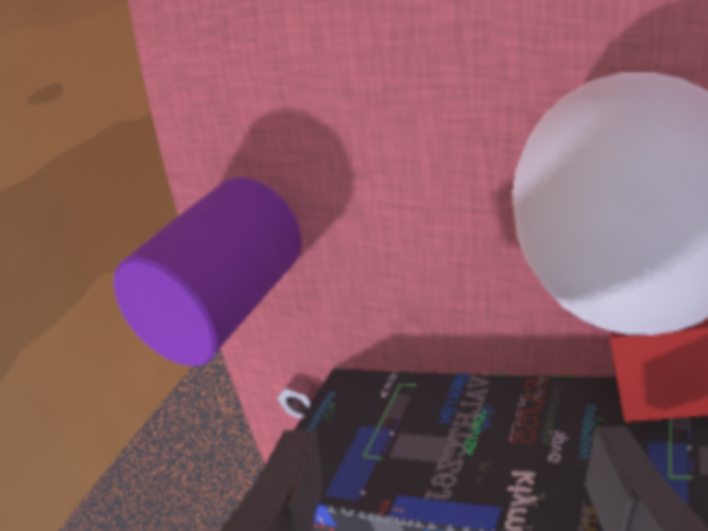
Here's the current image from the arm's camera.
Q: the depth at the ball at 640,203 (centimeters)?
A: approximately 10.0 cm
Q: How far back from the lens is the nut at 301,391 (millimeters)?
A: approximately 270 mm
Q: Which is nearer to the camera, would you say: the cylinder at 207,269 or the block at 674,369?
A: the block
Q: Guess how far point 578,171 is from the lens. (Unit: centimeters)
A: approximately 10.8 cm
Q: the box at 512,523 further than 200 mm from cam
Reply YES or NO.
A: NO
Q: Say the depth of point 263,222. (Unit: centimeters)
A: approximately 20.7 cm
